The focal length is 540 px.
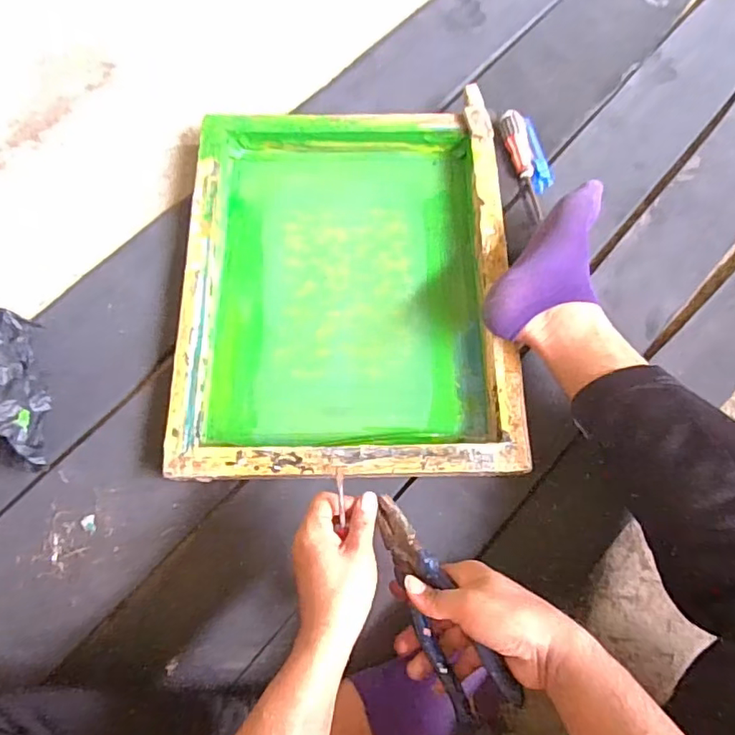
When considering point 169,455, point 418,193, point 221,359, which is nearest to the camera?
point 169,455

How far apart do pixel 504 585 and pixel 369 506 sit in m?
0.14

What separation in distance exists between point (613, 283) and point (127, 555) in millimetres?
706

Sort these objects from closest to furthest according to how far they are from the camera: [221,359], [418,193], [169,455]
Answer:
[169,455], [221,359], [418,193]

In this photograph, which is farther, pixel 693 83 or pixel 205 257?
pixel 693 83

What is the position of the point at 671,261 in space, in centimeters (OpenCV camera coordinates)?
(42.0, -14.6, 74.8)

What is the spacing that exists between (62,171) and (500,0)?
29.53 inches

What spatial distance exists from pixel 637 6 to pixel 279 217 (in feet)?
2.28

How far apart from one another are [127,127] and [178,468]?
568mm

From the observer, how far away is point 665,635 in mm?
585

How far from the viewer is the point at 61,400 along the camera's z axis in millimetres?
693

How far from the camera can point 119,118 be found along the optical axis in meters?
0.84

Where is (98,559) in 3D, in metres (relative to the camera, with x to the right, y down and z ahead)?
(-0.298, 0.212, 0.600)

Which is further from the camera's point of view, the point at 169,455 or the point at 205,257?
the point at 205,257

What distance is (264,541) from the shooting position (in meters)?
0.63

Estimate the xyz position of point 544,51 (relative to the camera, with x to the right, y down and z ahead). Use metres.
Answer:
(0.282, -0.505, 0.865)

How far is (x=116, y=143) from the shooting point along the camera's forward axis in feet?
2.75

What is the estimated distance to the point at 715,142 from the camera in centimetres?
78.9

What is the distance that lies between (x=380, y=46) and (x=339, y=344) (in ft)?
1.73

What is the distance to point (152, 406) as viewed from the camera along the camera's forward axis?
0.66 m

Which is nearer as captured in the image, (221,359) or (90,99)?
(221,359)

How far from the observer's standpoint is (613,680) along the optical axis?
1.217ft

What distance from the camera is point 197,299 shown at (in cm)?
66.8
